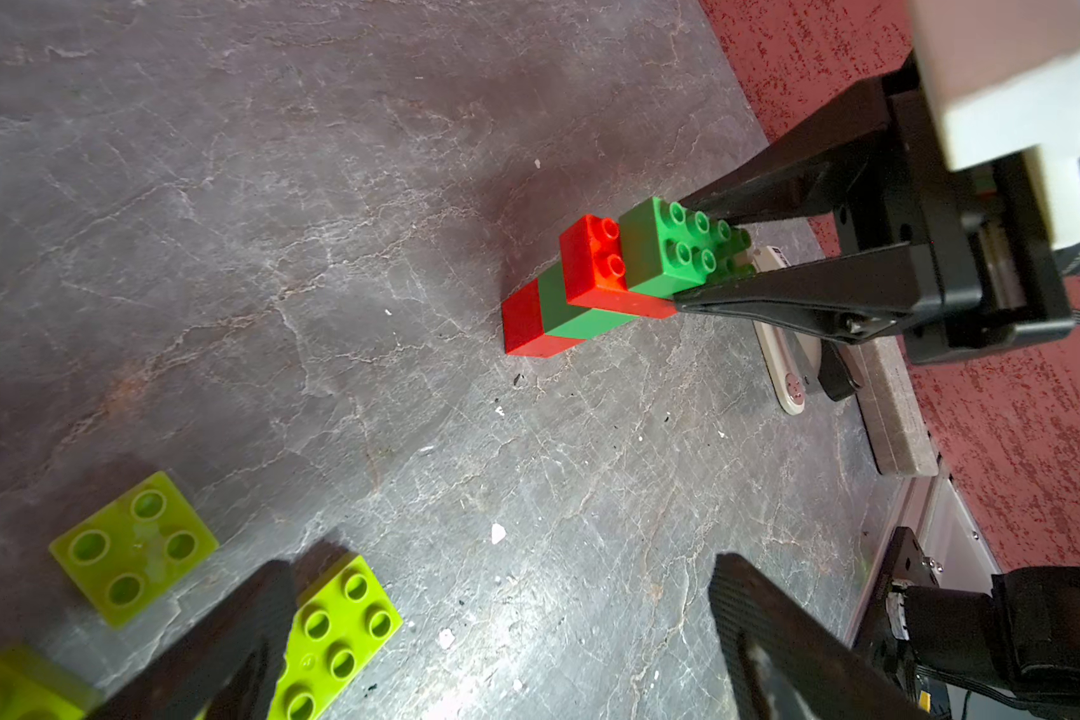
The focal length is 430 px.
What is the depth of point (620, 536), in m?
0.262
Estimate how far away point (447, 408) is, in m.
0.228
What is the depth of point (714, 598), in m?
0.095
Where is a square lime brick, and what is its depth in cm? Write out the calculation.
Pixel: (133, 549)
Edges: (104, 508), (168, 589)
Apparent size = √((168 − 104)² + (589 − 508)²) = 103 px
Physical size ≈ 3.1 cm
Depth = focal length × physical size ÷ apparent size = 430 × 3.1 ÷ 103 = 12.9 cm
